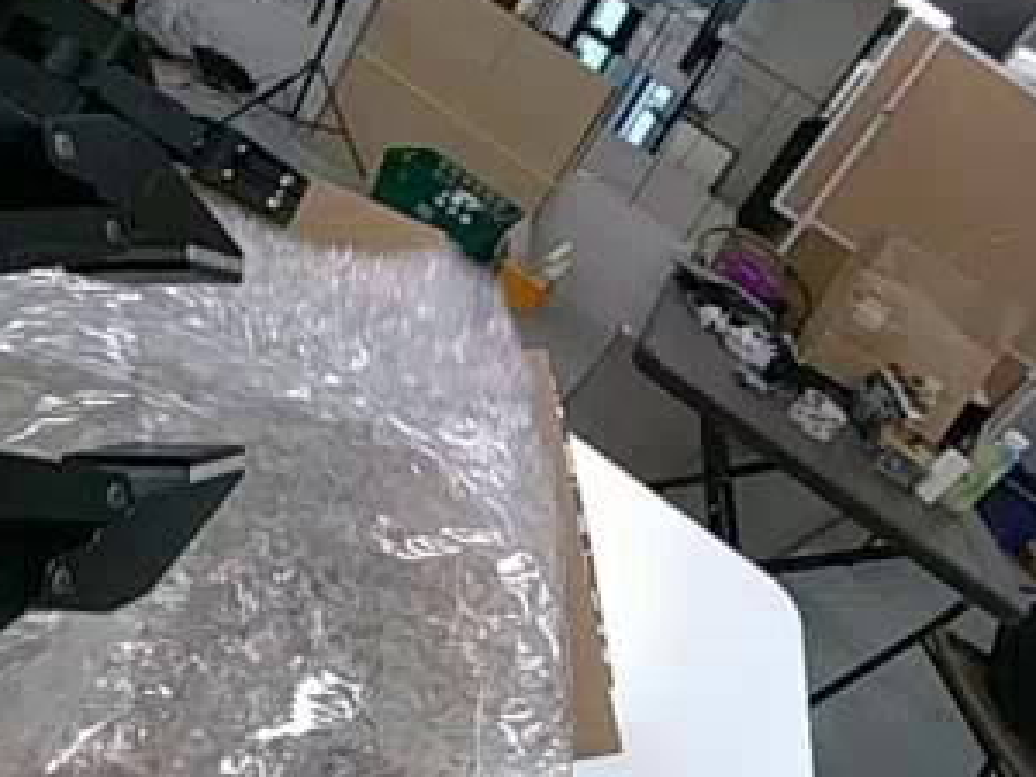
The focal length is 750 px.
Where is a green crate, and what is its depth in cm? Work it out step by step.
Location: (443, 198)
Endpoints: (384, 161), (501, 234)
Size in pixels = √((501 - 384)² + (234 - 161)²) = 138 px
Actual size ≈ 59.4 cm
Depth = focal length × actual size / size in pixels = 750 × 59.4 / 138 = 322.8 cm
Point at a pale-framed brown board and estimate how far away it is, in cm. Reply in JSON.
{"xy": [1013, 191], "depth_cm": 297.7}
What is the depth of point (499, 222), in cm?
319.9
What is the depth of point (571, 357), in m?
3.14
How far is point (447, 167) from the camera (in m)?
3.35
